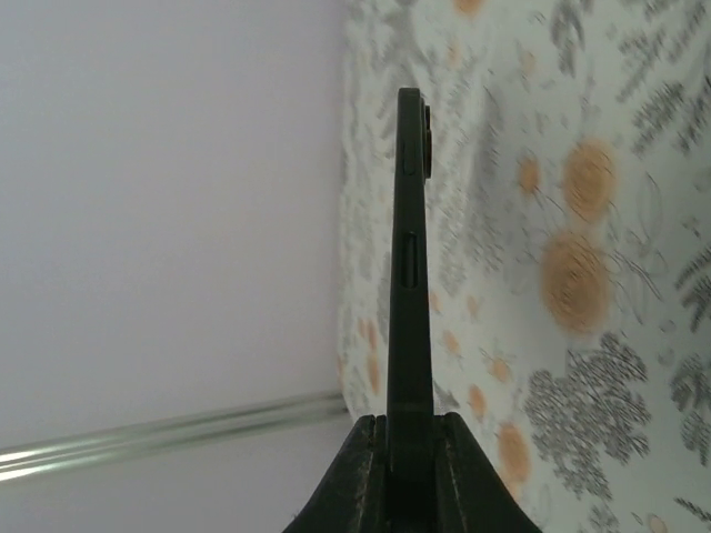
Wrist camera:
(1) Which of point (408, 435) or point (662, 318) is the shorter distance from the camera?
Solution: point (408, 435)
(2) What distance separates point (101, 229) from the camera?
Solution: 51.6 cm
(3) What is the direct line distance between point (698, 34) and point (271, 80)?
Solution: 42.9 cm
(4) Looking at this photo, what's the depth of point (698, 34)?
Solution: 12.7 cm
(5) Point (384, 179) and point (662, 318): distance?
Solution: 28.2 cm
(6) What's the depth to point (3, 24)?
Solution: 42.3 cm
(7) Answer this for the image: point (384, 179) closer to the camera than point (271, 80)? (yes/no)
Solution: yes
